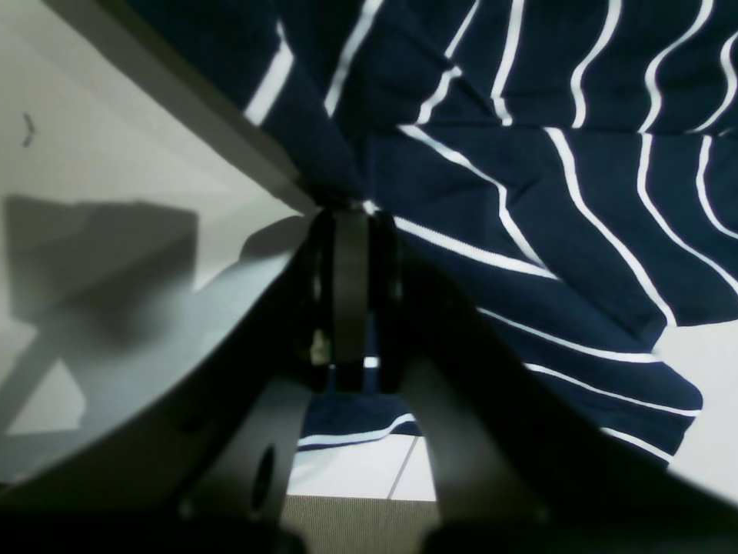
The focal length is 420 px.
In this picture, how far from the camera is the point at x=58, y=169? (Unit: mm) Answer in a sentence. The point at x=58, y=169 sits about 95 millimetres away.
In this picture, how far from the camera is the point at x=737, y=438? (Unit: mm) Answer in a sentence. The point at x=737, y=438 sits about 265 millimetres away.
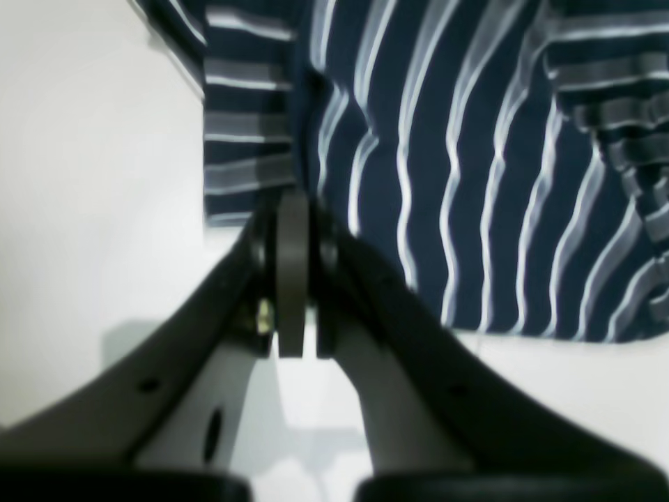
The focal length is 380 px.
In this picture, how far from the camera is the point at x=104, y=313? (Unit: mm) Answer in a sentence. The point at x=104, y=313 sits about 159 millimetres away.
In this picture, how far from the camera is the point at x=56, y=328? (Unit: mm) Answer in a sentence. The point at x=56, y=328 sits about 153 millimetres away.
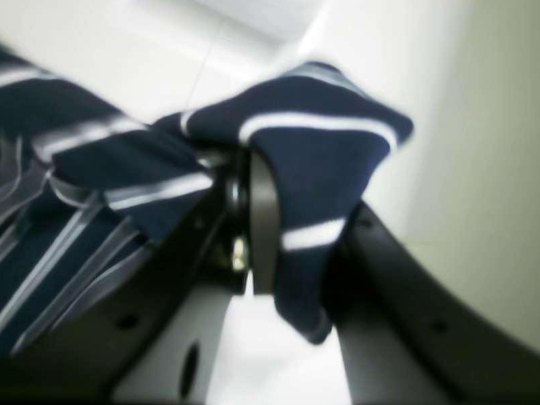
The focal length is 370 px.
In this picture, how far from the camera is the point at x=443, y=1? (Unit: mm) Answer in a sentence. The point at x=443, y=1 sits about 505 millimetres away.
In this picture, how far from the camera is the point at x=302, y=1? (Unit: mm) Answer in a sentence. The point at x=302, y=1 sits about 462 millimetres away.
